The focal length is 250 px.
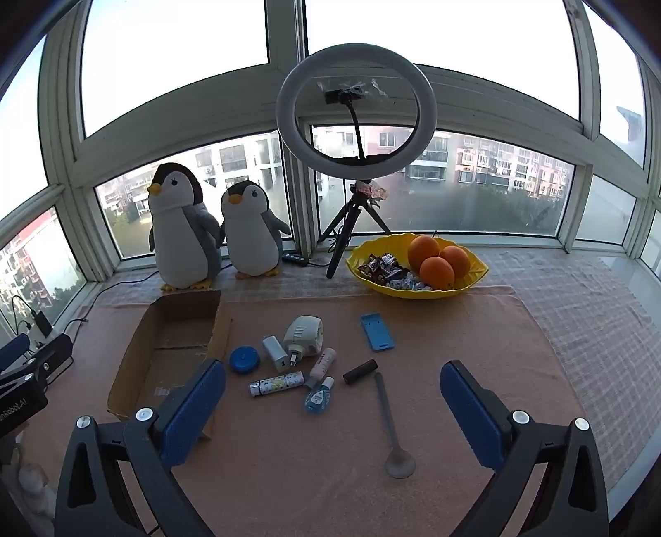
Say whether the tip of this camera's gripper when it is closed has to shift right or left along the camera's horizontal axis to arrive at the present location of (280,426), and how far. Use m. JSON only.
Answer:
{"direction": "left", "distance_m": 0.070}

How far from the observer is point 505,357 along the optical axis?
353 mm

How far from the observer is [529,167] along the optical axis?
1.710ft

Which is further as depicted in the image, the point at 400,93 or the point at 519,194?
the point at 519,194

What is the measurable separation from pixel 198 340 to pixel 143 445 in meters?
0.42

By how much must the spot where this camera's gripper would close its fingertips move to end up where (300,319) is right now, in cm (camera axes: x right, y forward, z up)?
(-5.0, 26.2, -1.3)

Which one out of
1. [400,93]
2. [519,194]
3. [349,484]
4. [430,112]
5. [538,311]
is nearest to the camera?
[349,484]

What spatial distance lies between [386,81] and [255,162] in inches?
13.45

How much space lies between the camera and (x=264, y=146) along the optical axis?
504 mm

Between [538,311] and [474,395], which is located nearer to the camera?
[474,395]

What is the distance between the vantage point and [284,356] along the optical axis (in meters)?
0.36

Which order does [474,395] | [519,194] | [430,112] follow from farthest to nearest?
[519,194] → [430,112] → [474,395]

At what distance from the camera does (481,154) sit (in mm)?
518

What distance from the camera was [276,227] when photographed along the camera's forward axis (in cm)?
53.2

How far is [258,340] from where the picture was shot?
1.392 feet

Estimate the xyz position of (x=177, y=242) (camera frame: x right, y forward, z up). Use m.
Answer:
(-0.345, 0.491, 0.100)

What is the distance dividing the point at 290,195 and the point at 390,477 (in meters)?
0.56

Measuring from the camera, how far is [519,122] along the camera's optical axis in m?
0.39

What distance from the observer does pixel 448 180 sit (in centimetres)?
56.8

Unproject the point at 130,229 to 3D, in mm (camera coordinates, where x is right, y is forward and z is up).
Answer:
(-642, 612, 182)

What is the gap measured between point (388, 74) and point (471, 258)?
43.0 cm

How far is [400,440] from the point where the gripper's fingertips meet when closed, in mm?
235

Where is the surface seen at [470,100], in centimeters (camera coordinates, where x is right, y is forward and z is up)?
(29.4, 37.3, 39.7)

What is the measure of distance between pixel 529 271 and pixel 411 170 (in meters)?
0.42

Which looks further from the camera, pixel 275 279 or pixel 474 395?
pixel 275 279

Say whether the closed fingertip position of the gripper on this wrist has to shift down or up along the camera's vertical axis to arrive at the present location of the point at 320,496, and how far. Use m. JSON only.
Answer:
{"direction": "down", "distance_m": 0.209}

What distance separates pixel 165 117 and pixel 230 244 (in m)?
0.34
